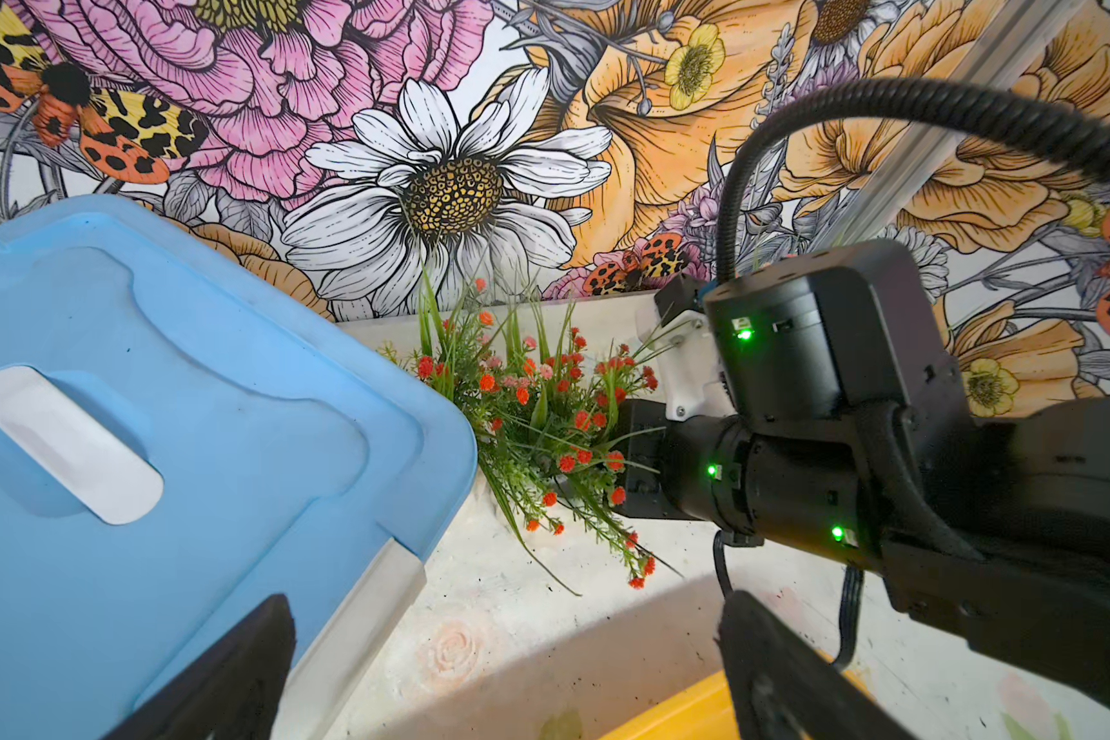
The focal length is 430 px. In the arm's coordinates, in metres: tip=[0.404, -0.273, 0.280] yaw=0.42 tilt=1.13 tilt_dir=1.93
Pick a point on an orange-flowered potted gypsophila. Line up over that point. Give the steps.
Orange-flowered potted gypsophila: pixel (541, 412)
Where the gripper would land: (466, 696)
Error right in the picture ≈ 0.033 m
Error up in the picture ≈ 0.131 m
Picture right, in the arm's axes = (cos(yaw), sin(yaw)) = (cos(0.42), sin(0.42)) = (0.913, 0.408)
Picture up, in the arm's axes = (-sin(yaw), cos(yaw)) = (-0.408, 0.913)
Move = error right × picture right + error up × picture up = 0.033 × (0.913, 0.408) + 0.131 × (-0.408, 0.913) = (-0.023, 0.133) m
Target = tip + move = (0.404, -0.273) + (-0.023, 0.133) = (0.381, -0.140) m
Length of the move = √((-0.023)² + 0.133²) = 0.135 m
Lined up already (within 0.02 m)? 0.135 ≥ 0.02, so no
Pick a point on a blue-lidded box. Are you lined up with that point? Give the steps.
Blue-lidded box: pixel (309, 455)
Where the gripper would land: (466, 696)
Error right in the picture ≈ -0.088 m
Error up in the picture ≈ 0.082 m
Picture right, in the arm's axes = (cos(yaw), sin(yaw)) = (cos(0.42), sin(0.42)) = (0.913, 0.408)
Picture up, in the arm's axes = (-sin(yaw), cos(yaw)) = (-0.408, 0.913)
Move = error right × picture right + error up × picture up = -0.088 × (0.913, 0.408) + 0.082 × (-0.408, 0.913) = (-0.114, 0.039) m
Target = tip + move = (0.404, -0.273) + (-0.114, 0.039) = (0.290, -0.234) m
Length of the move = √((-0.114)² + 0.039²) = 0.120 m
Lined up (within 0.02 m)? 0.120 ≥ 0.02, so no
